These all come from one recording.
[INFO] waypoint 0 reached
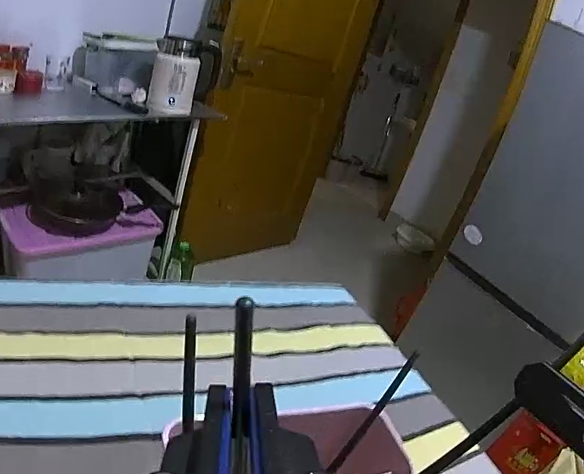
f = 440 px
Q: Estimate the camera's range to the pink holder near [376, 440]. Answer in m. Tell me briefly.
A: Estimated at 0.26 m.
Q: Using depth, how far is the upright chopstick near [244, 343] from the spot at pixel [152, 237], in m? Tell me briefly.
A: It's about 1.40 m.
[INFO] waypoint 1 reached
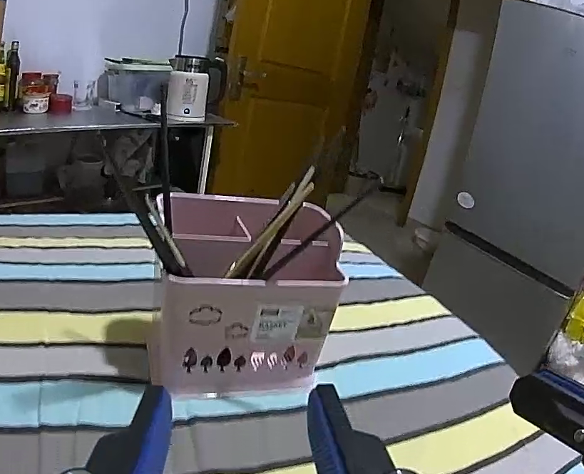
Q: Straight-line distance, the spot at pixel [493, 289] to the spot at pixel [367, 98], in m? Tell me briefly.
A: Looks like 2.89 m.
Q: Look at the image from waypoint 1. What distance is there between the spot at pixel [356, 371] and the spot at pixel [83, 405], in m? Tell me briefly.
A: Roughly 0.25 m in a straight line.
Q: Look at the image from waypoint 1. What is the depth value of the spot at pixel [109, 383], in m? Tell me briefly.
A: 0.32 m from the camera.
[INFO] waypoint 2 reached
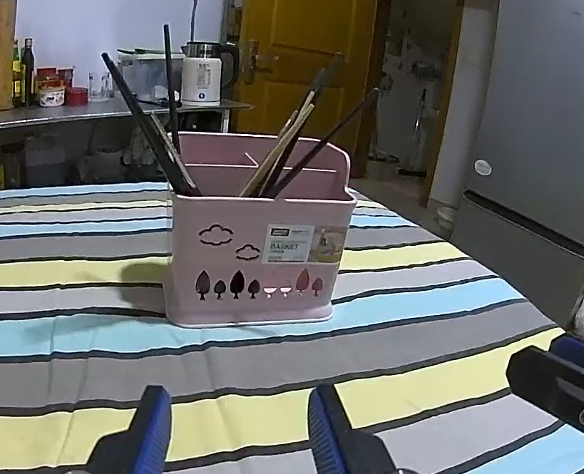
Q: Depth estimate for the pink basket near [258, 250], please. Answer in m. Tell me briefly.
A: The pink basket near [258, 250] sits about 0.33 m away.
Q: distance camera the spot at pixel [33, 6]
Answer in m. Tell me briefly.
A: About 1.28 m from the camera.
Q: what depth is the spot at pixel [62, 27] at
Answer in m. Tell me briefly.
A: 1.39 m or so.
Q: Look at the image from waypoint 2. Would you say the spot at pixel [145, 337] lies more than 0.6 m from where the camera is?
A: no
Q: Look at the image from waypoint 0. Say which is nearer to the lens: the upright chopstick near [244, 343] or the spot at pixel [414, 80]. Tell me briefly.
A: I'd say the upright chopstick near [244, 343].
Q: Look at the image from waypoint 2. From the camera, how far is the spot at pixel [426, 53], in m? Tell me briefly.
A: Roughly 3.85 m.
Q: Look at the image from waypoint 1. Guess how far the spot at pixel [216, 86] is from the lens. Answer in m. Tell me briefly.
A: The spot at pixel [216, 86] sits about 1.51 m away.
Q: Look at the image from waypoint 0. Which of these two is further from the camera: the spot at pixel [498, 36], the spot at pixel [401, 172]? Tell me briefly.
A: Probably the spot at pixel [401, 172].
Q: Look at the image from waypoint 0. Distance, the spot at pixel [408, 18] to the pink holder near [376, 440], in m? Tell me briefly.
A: roughly 3.84 m
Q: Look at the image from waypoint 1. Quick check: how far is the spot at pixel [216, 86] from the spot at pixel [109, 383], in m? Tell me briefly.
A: Somewhere around 1.37 m.
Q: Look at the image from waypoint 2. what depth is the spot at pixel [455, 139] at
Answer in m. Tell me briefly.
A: That's 3.05 m.
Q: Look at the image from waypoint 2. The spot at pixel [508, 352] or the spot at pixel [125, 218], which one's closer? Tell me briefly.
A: The spot at pixel [508, 352] is closer to the camera.
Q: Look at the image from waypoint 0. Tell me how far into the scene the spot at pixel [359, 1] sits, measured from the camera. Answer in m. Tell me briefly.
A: The spot at pixel [359, 1] sits about 1.76 m away.
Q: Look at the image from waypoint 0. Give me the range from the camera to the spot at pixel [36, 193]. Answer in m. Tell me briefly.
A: Roughly 1.26 m from the viewpoint.
